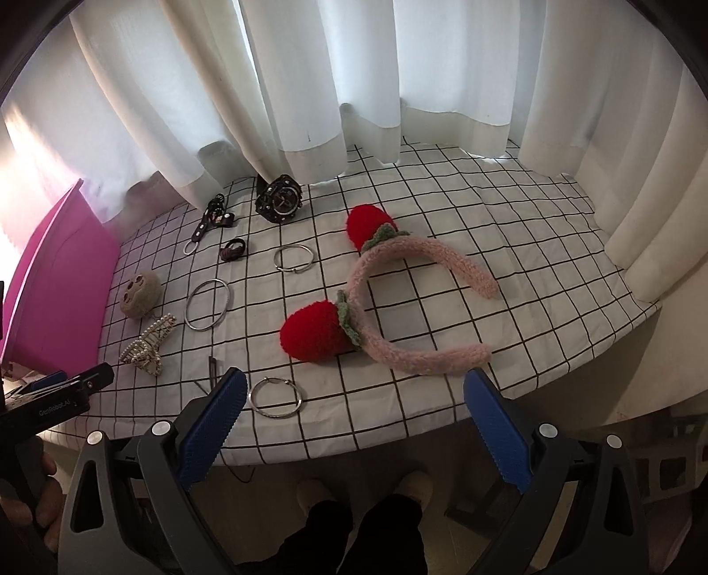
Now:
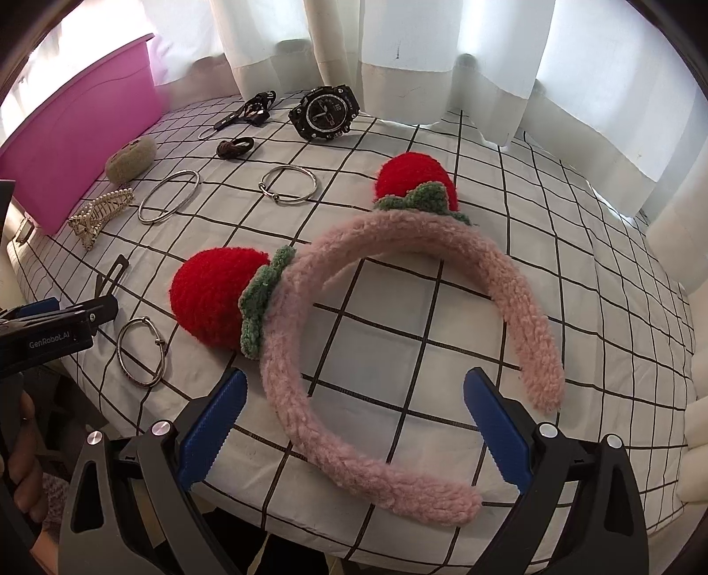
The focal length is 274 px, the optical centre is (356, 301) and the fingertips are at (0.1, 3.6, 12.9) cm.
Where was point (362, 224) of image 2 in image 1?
[364, 262]
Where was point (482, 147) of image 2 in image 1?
[384, 169]
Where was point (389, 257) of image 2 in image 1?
[378, 270]
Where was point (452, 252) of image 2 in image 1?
[406, 251]
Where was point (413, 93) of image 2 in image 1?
[327, 158]
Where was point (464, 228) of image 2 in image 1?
[408, 238]
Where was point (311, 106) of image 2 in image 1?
[274, 201]
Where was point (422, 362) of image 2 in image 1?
[424, 308]
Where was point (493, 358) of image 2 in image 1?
[454, 288]
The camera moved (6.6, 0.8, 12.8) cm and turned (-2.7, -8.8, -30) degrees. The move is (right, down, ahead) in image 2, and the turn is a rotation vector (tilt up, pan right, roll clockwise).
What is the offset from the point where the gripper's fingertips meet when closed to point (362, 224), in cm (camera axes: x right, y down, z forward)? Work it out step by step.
In image 1: (364, 262)
Lens distortion: small
Corrected for the turn = (364, 262) rotated by (2.7, 8.8, 30) degrees = (427, 269)
Parallax in x = 427 - 362 = 65 px
Pixels from centre = 427 - 356 = 71 px
Depth = (focal length * move right - pixels from centre * move ahead) / parallax = (274 * 6.6 - 71 * 12.8) / 65 = (1808.4 - 908.8) / 65 = 899.6 / 65 = 13.8 cm
Right of the camera = (x - centre x) * depth / focal length = (362 - 356) * 13.8 / 274 = 0.3 cm
Down from the camera = (y - centre y) * depth / focal length = (224 - 301) * 13.8 / 274 = -3.9 cm
From the fingertips = (right, down, depth) - fingertips = (0.3, -3.9, 13.8) - (0.1, 3.6, 12.9) = (0.2, -7.5, 0.9) cm
Would the fingertips close on that exact spot? no
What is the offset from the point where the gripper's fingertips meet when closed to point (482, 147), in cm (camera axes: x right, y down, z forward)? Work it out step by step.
In image 1: (384, 169)
Lens distortion: too large to triangulate
Depth ≈ 23.7 cm
Right of the camera ≈ 13.7 cm
Down from the camera ≈ -16.7 cm
From the fingertips = (right, down, depth) - fingertips = (13.7, -16.7, 23.7) - (0.1, 3.6, 12.9) = (13.6, -20.3, 10.8) cm
Would the fingertips close on that exact spot? no
